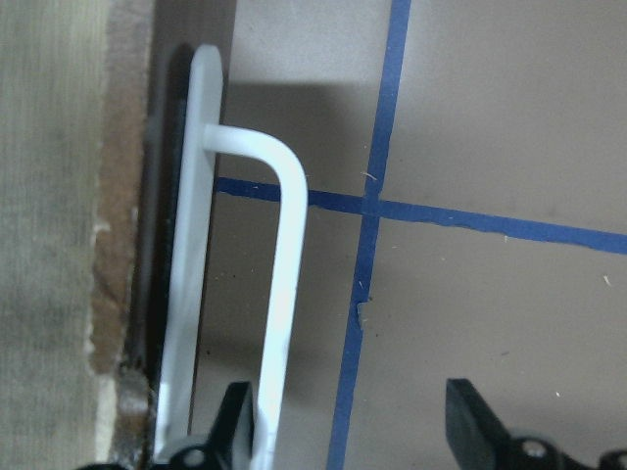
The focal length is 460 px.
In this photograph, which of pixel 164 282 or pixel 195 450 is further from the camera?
pixel 164 282

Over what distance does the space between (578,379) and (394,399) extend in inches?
3.72

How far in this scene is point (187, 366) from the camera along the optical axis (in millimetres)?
156

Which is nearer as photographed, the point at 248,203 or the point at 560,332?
the point at 560,332

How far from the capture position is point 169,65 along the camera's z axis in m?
0.12

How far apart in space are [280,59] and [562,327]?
8.11 inches

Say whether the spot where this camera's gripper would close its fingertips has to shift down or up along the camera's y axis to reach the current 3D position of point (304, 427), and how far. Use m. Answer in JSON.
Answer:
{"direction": "down", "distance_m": 0.055}

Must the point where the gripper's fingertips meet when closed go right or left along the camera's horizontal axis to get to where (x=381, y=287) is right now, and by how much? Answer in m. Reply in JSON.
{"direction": "right", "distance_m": 0.024}

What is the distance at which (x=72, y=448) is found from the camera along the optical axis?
0.564ft

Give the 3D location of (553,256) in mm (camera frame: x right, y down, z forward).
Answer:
(119, 10, 228)

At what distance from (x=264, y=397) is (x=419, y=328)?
125 mm

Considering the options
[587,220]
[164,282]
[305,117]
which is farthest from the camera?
[305,117]

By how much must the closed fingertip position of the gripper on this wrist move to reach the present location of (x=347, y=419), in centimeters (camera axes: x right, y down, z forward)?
(0.6, 4.8, 10.2)

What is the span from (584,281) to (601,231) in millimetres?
26

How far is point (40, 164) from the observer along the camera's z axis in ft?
0.53

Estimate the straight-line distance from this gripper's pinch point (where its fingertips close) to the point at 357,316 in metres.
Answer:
0.10

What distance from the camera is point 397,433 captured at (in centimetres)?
25.6

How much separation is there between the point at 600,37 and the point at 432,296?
0.15 meters

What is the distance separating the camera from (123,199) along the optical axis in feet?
0.39

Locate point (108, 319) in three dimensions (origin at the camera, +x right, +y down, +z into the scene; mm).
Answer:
(-56, 23, 124)

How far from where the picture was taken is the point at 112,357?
0.12 m

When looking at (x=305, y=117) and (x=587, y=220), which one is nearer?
(x=587, y=220)

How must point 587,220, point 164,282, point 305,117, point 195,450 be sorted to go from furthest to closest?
point 305,117
point 587,220
point 164,282
point 195,450

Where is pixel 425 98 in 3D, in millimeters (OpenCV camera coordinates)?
(57, -72, 236)

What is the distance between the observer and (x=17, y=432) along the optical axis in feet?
0.57

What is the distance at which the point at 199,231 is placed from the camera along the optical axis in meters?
0.15

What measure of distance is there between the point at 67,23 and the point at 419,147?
16.5 cm
